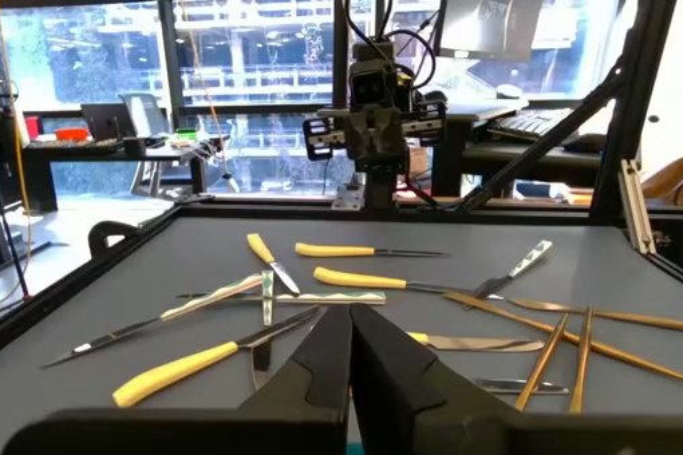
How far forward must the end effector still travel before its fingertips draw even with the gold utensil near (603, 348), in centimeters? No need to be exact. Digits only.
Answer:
24
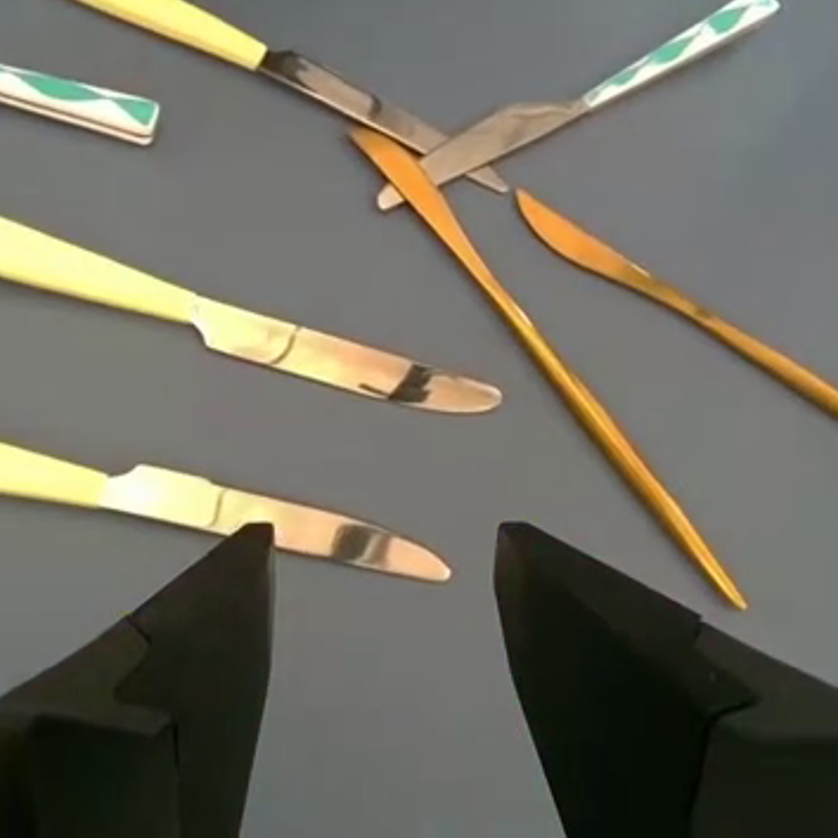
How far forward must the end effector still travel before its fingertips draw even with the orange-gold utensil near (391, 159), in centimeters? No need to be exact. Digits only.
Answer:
21
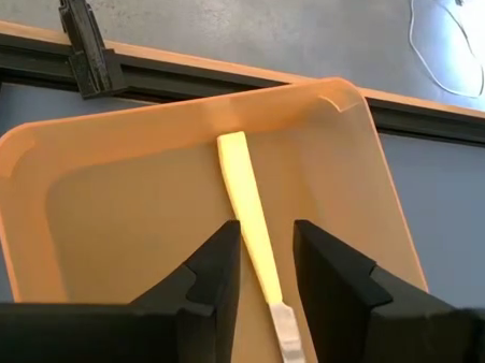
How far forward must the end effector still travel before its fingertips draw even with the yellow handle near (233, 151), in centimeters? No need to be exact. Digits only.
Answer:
12
